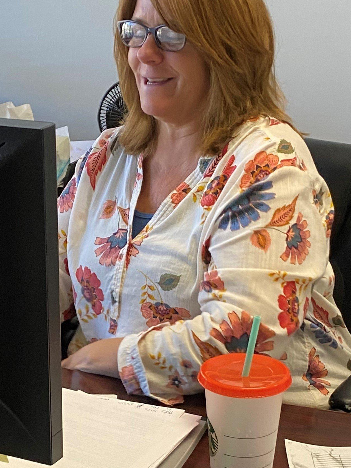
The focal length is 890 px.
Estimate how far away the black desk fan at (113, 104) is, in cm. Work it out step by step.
Edges: (113, 83), (113, 127)
Physical size ≈ 12.2 cm
Apparent size = 127 - 83 = 44 px
Depth = focal length · physical size / apparent size = 890 · 12.2 / 44 = 246.8 cm
